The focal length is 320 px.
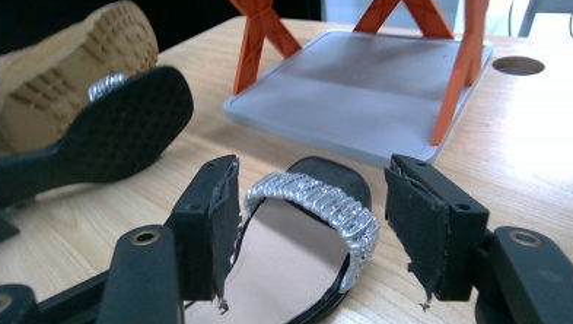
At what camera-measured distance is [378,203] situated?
0.24 metres

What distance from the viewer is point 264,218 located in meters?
0.23

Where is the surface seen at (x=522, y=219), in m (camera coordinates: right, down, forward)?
(0.158, 0.039, 0.210)

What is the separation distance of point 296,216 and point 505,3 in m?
2.02

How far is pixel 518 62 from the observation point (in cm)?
36.3

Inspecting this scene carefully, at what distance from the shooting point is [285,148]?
311 millimetres

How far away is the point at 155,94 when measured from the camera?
0.927ft

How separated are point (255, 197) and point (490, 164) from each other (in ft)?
0.62

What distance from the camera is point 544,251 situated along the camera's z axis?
63 mm

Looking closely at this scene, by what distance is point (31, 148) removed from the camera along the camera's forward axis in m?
0.33

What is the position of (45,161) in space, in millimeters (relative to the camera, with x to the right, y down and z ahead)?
(-207, -1, 271)

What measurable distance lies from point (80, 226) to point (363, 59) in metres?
0.36

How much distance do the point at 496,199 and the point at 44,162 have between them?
1.190 feet

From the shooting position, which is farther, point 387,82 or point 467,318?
point 387,82

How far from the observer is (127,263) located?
60 mm

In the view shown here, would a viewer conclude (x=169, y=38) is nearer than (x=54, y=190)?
No

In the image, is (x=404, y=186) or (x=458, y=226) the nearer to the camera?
(x=458, y=226)

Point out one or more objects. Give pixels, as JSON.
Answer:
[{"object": "silver band", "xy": [321, 197]}]
